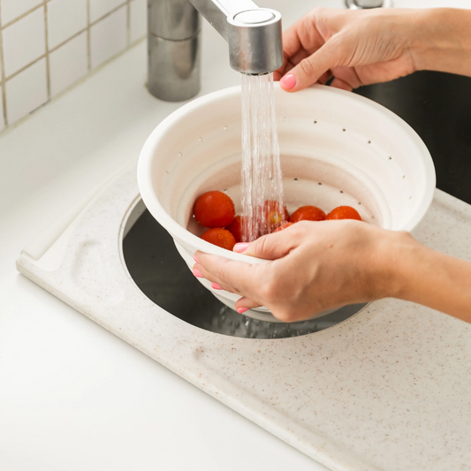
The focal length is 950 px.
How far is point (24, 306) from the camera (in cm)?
76.6
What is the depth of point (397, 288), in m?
0.660
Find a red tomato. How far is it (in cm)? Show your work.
Location: (214, 209)
Edge pixels: (193, 208), (234, 210)
Size in pixels = √((234 - 193)² + (210 - 208)²) = 41 px
True size ≈ 3.5 cm
Depth = focal length × true size / size in pixels = 950 × 3.5 / 41 = 81.1 cm
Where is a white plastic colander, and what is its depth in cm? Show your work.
Location: (310, 163)
Edge pixels: (138, 171), (429, 155)
Size in pixels = √((429 - 138)² + (171 - 155)²) = 291 px
True size ≈ 24.4 cm
Depth = focal length × true size / size in pixels = 950 × 24.4 / 291 = 79.7 cm
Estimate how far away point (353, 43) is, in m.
0.797
